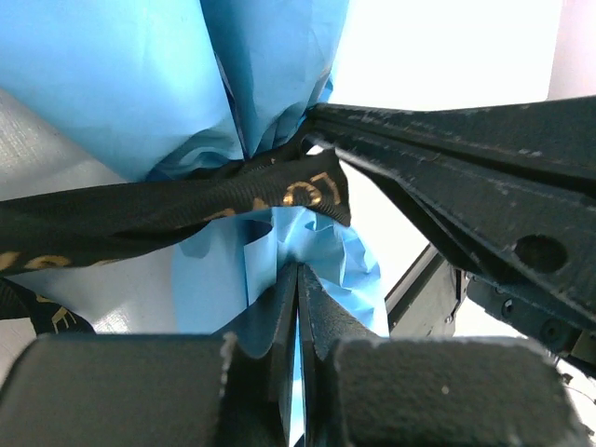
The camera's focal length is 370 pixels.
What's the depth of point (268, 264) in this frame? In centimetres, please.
11.6 centimetres.
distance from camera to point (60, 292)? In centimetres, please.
10.9 centimetres.
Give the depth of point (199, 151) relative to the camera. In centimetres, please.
9.0 centimetres.
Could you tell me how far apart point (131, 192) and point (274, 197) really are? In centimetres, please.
3.1 centimetres.
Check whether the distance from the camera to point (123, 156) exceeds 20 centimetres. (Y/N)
N.
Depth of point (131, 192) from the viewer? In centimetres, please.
7.9 centimetres.
